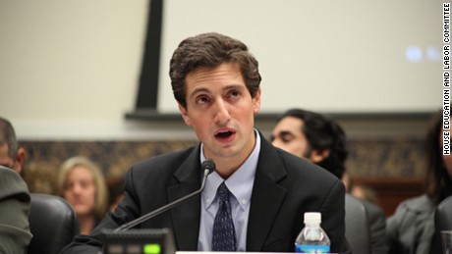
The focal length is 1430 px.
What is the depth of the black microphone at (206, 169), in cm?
363.0
